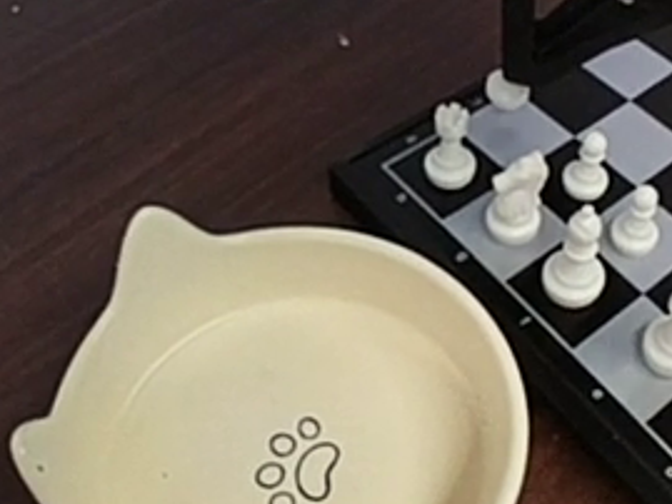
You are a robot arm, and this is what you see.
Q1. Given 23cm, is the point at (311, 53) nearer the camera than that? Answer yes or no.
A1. No

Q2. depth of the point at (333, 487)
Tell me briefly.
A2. 23.1cm or so.

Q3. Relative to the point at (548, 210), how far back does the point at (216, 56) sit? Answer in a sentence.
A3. My estimate is 8.9cm.

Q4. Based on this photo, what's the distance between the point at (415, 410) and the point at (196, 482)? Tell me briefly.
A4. About 6.7cm.

